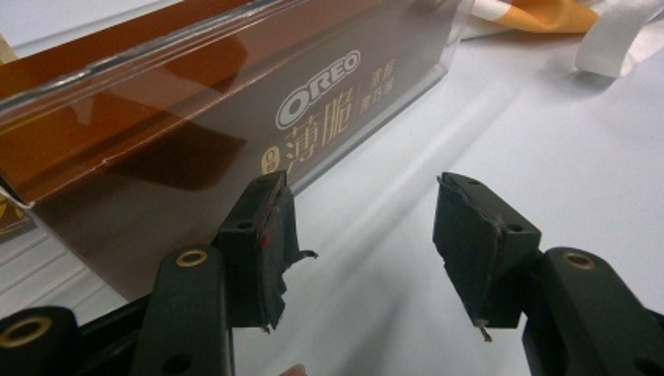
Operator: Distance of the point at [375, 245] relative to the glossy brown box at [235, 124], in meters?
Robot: 0.069m
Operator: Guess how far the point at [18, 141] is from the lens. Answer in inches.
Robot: 2.3in
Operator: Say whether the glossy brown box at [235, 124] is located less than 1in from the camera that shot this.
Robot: No
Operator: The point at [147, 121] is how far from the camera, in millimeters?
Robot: 73mm
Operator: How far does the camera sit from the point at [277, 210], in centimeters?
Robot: 8.0cm
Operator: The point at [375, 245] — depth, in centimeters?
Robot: 13.0cm
